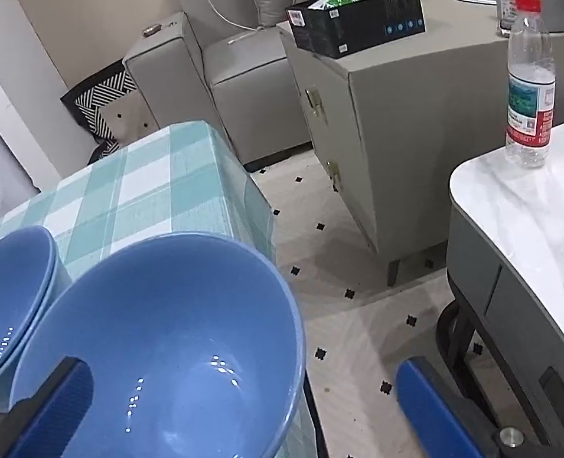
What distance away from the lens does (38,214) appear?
50.8cm

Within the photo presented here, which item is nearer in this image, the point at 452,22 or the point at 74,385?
the point at 74,385

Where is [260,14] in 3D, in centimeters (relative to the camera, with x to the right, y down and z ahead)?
(-6.6, -86.8, 128.0)

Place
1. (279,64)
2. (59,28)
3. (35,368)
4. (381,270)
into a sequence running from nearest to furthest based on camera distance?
(35,368) < (381,270) < (279,64) < (59,28)

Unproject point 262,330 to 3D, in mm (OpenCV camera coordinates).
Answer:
(-9, 51, 177)

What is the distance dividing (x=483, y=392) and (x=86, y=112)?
6.286ft

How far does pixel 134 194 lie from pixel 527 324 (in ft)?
1.62

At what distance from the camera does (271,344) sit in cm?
16.8

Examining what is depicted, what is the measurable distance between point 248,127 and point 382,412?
87.6cm

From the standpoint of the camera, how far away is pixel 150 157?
50.3 centimetres

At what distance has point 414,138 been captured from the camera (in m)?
0.50

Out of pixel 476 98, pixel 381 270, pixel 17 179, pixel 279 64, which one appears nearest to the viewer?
pixel 476 98

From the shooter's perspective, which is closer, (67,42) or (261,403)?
(261,403)

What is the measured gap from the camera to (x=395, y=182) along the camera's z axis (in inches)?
21.47

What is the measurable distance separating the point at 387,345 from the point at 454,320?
0.484ft

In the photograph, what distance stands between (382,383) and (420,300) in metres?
0.20

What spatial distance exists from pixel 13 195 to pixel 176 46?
0.98m

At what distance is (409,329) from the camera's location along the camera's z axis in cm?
68.2

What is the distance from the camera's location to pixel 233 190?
1.397 feet

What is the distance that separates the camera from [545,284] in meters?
0.29

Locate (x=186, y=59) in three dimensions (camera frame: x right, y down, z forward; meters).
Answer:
(-0.252, -0.477, 0.907)

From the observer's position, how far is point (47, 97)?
130.1 cm

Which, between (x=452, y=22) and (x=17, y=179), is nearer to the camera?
(x=452, y=22)
